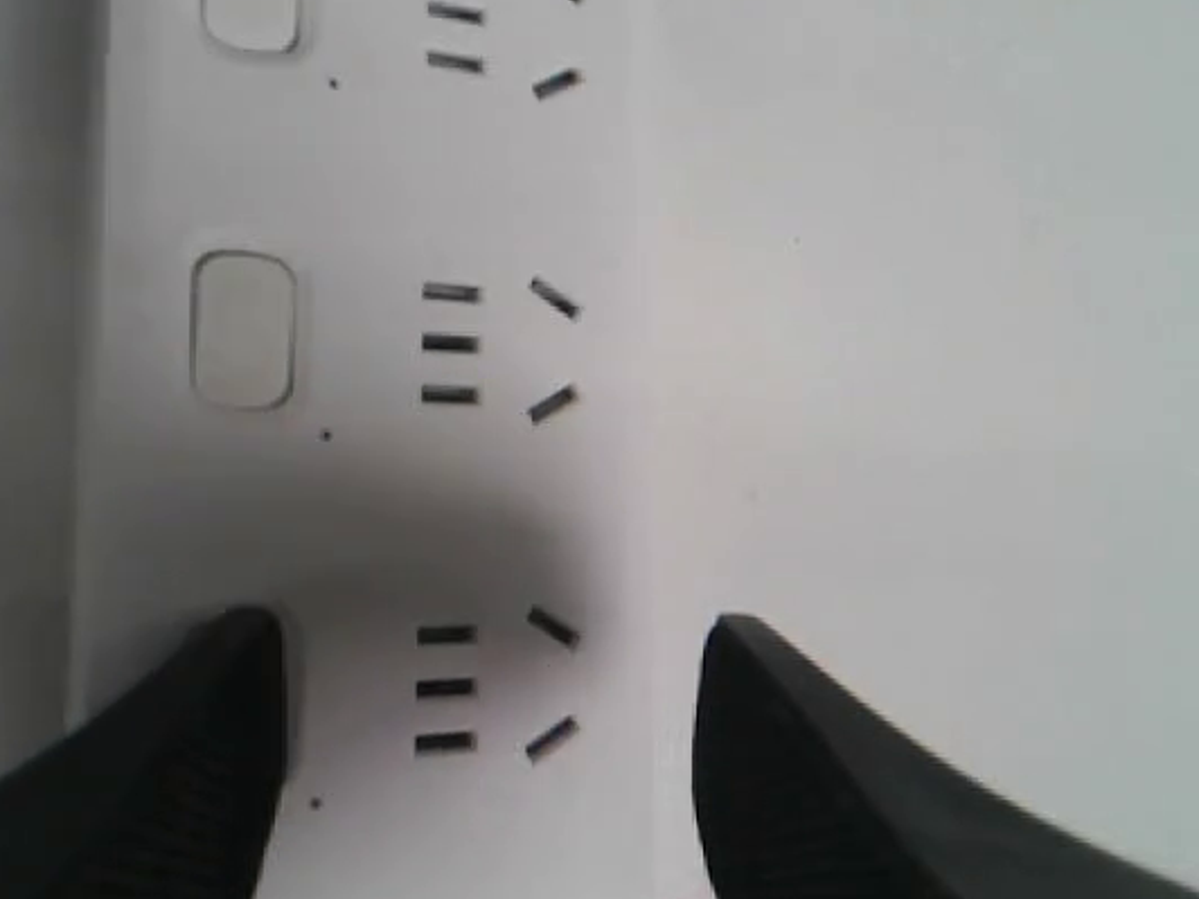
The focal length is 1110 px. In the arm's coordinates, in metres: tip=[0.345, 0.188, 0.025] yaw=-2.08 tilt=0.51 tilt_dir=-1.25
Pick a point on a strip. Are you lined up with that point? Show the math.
Strip: at (564, 728)
Going straight down, the gripper lands at: (458, 731)
Offset right in the image ≈ 0.014 m
Offset up in the image ≈ 0.000 m
Image right, in the arm's axes = (cos(yaw), sin(yaw)) = (cos(-2.08), sin(-2.08)) = (-0.487, -0.873)
Image up, in the arm's axes = (-sin(yaw), cos(yaw)) = (0.873, -0.487)
Move = offset right × image right + offset up × image up = 0.014 × (-0.487, -0.873) + 0.000 × (0.873, -0.487) = (-0.007, -0.012) m
New position = tip + move = (0.345, 0.188) + (-0.007, -0.012) = (0.338, 0.176) m
Length of the move = √((-0.007)² + (-0.012)²) = 0.014 m
Lined up (within 0.02 m)? 0.014 < 0.02, so yes
